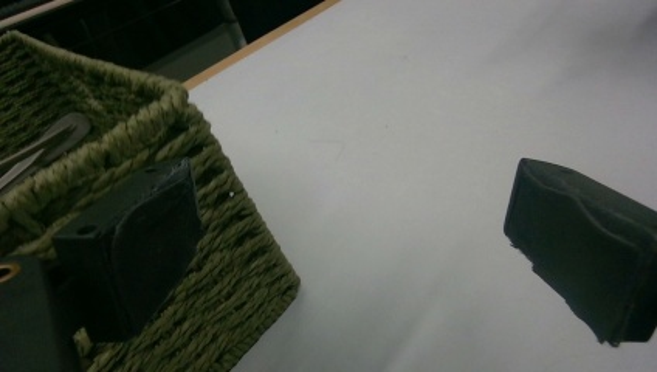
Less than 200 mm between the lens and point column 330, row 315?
Yep
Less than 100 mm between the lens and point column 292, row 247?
Nope
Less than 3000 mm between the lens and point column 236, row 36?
Yep
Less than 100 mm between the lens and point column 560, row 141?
Nope
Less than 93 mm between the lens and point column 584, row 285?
Yep
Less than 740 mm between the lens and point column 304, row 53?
Yep
